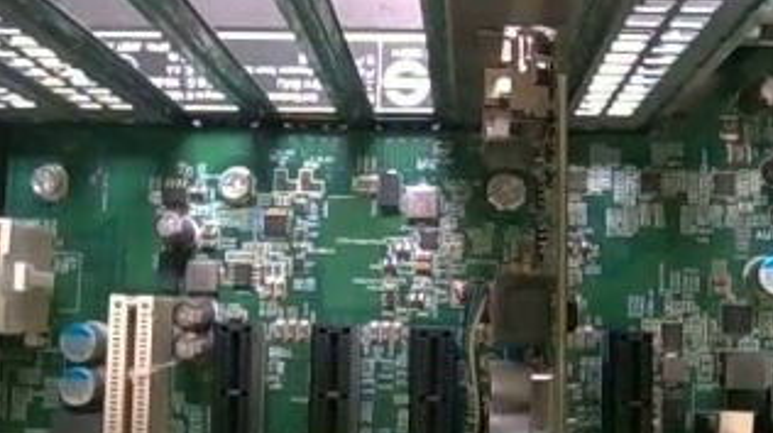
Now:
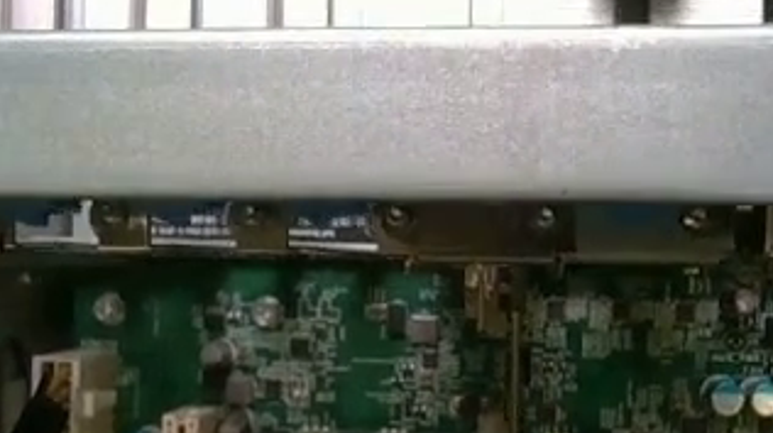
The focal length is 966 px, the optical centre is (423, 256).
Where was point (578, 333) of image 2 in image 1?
[601, 209]
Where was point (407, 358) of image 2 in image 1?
[401, 238]
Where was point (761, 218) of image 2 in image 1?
out of view
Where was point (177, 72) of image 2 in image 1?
moved
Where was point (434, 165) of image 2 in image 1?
moved
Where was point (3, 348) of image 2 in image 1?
out of view
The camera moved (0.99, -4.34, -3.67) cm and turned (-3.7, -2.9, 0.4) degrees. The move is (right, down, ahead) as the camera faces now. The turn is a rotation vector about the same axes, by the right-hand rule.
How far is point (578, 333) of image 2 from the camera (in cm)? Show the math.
In image 1: (601, 209)
Lens distortion: small
Corrected for the turn = (601, 209) rotated by (3.7, 2.9, -0.4) degrees = (653, 144)
Shift in y = 144 - 333 = -189 px
Pixels from centre = 144 - 256 = -112 px
Depth = (focal length × move down - pixels from centre × move ahead) / shift = (966 × (-4.34) - (-112) × (-3.67)) / (-189) = (-4192.44 - 411.04) / (-189) = -4603.48 / (-189) = 24.4 cm
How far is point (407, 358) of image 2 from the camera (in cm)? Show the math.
In image 1: (401, 238)
Lens distortion: small
Corrected for the turn = (401, 238) rotated by (3.7, 2.9, -0.4) degrees = (450, 175)
Shift in y = 175 - 358 = -183 px
Pixels from centre = 175 - 256 = -81 px
Depth = (focal length × move down - pixels from centre × move ahead) / shift = (966 × (-4.34) - (-81) × (-3.67)) / (-183) = (-4192.44 - 297.27) / (-183) = -4489.71 / (-183) = 24.5 cm
